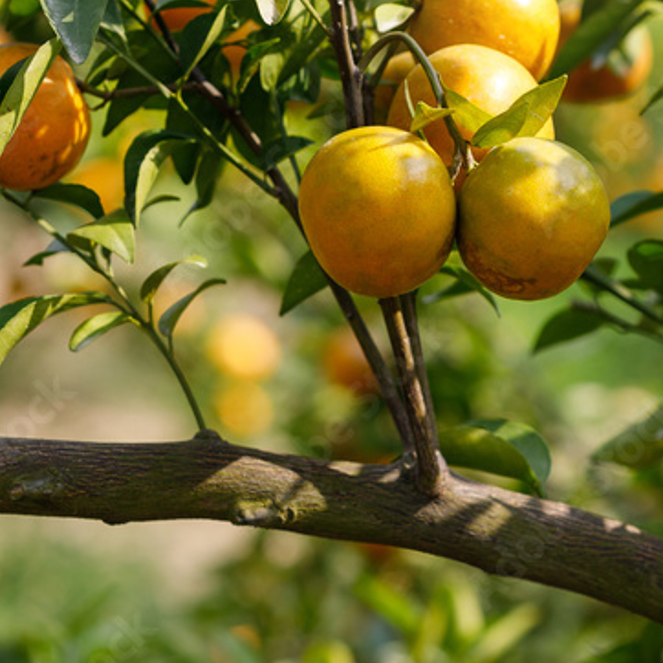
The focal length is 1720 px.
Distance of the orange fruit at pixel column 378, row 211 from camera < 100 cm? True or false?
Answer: True.
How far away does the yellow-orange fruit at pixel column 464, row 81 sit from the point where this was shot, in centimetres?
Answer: Roughly 66.9 cm.
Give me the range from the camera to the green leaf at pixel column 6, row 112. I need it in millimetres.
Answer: Roughly 656 mm.
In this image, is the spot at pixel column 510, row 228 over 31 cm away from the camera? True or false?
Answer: True.
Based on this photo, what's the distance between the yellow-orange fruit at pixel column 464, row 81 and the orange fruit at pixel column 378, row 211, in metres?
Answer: Roughly 0.079 m.
